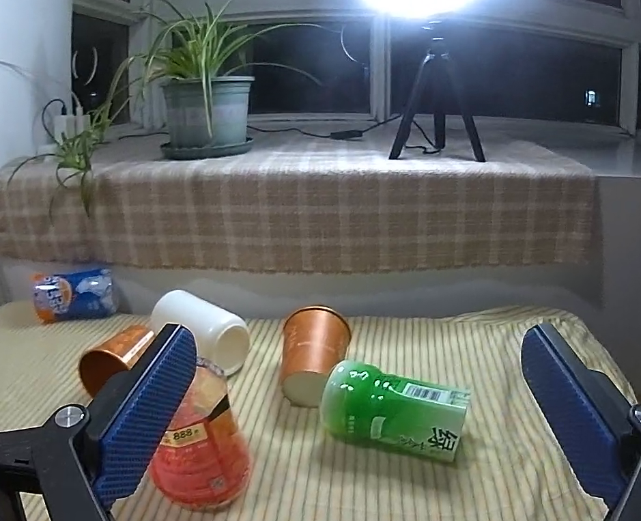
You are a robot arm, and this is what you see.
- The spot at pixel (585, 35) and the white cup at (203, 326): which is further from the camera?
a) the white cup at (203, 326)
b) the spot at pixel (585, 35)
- b
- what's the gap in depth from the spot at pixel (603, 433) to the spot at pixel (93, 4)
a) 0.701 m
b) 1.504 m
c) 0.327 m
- a
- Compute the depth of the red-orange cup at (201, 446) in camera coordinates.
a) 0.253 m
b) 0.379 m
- a
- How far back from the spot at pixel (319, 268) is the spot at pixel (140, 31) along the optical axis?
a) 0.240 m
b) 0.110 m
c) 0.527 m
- c
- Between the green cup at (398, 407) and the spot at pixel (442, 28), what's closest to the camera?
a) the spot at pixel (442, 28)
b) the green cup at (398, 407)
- b
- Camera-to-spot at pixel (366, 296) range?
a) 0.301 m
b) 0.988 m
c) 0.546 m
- c
